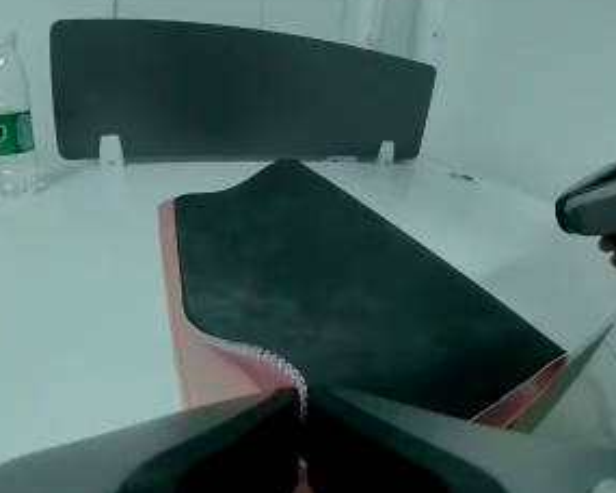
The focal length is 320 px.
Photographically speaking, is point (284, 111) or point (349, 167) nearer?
point (284, 111)

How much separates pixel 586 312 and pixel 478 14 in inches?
36.06

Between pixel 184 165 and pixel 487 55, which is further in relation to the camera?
pixel 487 55

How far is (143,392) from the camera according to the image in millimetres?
161

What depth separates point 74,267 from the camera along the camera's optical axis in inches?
9.80

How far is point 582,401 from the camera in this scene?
650 millimetres

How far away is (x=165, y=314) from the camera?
220 millimetres

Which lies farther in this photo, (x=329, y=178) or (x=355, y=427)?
(x=329, y=178)

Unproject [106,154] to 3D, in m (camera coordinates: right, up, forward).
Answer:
(-0.347, 0.159, 0.496)

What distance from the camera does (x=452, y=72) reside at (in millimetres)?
856

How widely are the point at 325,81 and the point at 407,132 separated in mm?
264

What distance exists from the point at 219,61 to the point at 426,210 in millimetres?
438

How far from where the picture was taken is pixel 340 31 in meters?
0.676

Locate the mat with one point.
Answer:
[344,273]

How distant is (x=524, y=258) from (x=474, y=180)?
458mm

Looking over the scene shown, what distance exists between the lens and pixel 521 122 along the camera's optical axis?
749 mm

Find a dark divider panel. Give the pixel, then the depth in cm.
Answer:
(238, 85), 55.0 cm

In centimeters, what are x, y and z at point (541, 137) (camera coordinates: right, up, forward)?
(59.7, 27.5, 71.1)

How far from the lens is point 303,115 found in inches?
24.92
